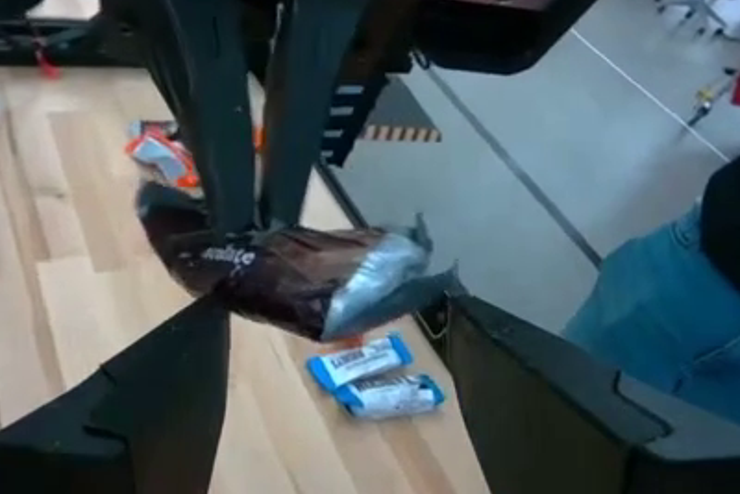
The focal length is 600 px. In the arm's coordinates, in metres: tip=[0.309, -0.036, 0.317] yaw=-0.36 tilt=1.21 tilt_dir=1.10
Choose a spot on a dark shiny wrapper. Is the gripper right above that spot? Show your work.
Dark shiny wrapper: at (324, 284)
Spot straight below the gripper: (341, 319)
Offset right in the picture ≈ -0.009 m
Offset up in the picture ≈ -0.008 m (as if seen from straight overhead; perspective puts the point's pixel above the landing spot)
Picture right, in the arm's axes = (cos(yaw), sin(yaw)) = (cos(-0.36), sin(-0.36)) = (0.936, -0.352)
Picture up, in the arm's axes = (-sin(yaw), cos(yaw)) = (0.352, 0.936)
Move = offset right × picture right + offset up × picture up = -0.009 × (0.936, -0.352) + (-0.008) × (0.352, 0.936) = (-0.011, -0.004) m
Goal = tip + move = (0.309, -0.036) + (-0.011, -0.004) = (0.298, -0.040) m
Distance to move = √((-0.011)² + (-0.004)²) = 0.012 m
Lined up (within 0.02 m)? 0.012 < 0.02, so yes
